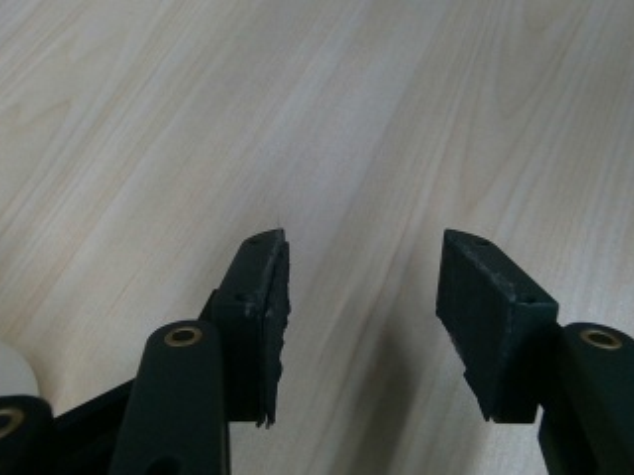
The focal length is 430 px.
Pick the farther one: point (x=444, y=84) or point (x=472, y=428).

point (x=444, y=84)

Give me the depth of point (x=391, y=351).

5 in

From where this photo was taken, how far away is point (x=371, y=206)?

6 in

